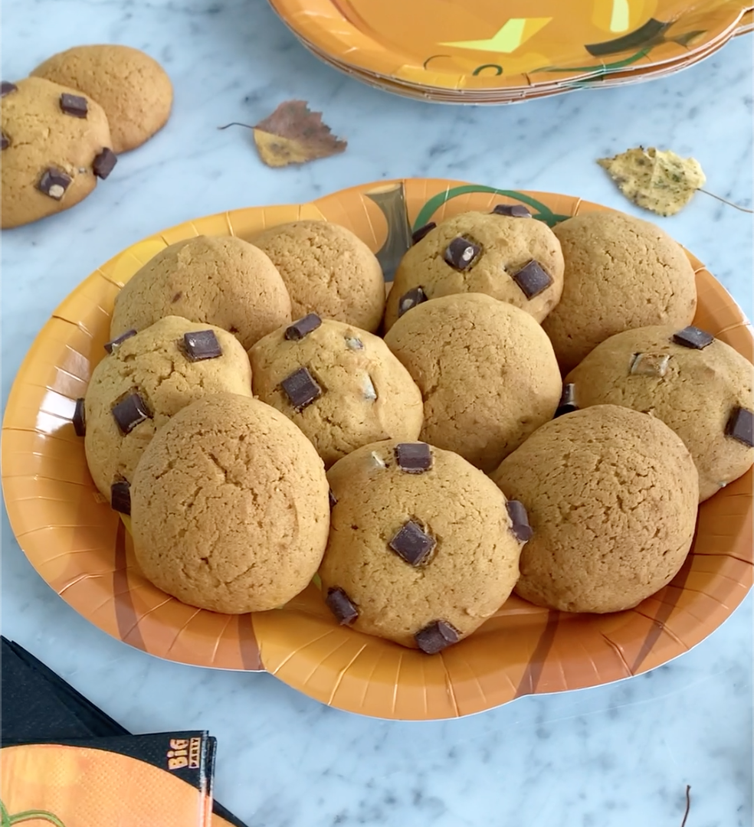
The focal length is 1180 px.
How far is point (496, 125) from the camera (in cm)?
51.0
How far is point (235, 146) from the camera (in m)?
0.498
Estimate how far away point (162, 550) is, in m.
0.343
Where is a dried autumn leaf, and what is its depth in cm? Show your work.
Pixel: (656, 178)
Edge pixels: (597, 162), (699, 188)
Span in the image = sqrt((699 - 597)^2 + (188 - 162)^2) = 105 px
True span: about 4.4 cm
Distance = focal length * true span / span in the image = 1180 * 4.4 / 105 = 49.4 cm
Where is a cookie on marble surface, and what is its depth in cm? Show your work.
Pixel: (229, 506)
Edge pixels: (224, 393), (234, 613)
Span in the image = sqrt((234 - 224)^2 + (613 - 393)^2) = 220 px
True span: about 6.4 cm
Distance = focal length * true span / span in the image = 1180 * 6.4 / 220 = 34.3 cm
